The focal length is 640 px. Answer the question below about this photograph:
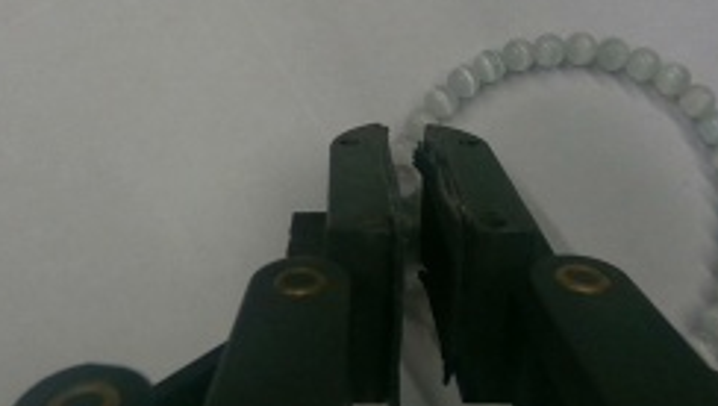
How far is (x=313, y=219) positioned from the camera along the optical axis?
0.298 feet

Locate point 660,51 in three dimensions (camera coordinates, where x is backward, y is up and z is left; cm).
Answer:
(-11.7, 2.8, -5.6)

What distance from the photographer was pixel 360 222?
77mm

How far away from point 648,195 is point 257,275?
0.235 feet

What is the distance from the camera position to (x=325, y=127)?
117mm

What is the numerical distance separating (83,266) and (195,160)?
2.7cm

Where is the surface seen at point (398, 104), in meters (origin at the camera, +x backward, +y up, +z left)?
(-0.117, 0.018, -0.007)

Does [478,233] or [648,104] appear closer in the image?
[478,233]

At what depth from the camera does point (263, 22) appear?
0.123m

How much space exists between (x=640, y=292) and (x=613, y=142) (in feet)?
0.169

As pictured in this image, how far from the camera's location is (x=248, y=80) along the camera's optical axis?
0.120 meters

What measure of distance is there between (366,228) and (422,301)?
0.020m

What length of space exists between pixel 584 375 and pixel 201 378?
38 mm

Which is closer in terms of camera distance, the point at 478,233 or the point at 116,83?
the point at 478,233

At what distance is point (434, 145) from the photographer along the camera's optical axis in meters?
0.091

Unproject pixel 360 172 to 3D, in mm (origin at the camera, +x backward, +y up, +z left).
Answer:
(-87, 4, 0)

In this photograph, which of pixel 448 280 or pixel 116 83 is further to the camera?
pixel 116 83

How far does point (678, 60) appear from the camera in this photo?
0.116 meters

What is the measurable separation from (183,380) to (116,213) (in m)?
0.058

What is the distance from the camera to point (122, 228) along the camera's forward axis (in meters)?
0.115

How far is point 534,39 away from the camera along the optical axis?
0.119 m
